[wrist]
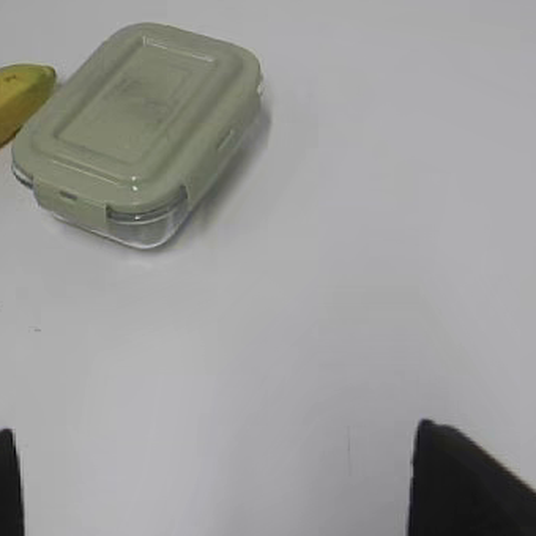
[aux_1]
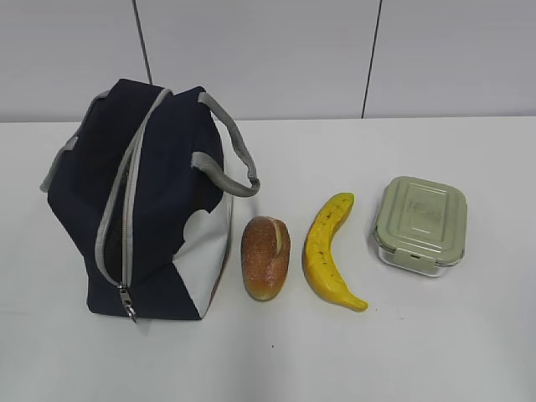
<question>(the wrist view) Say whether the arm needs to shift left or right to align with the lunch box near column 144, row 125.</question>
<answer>left</answer>
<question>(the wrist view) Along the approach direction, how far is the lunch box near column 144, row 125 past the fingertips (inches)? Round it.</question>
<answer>about 13 inches</answer>
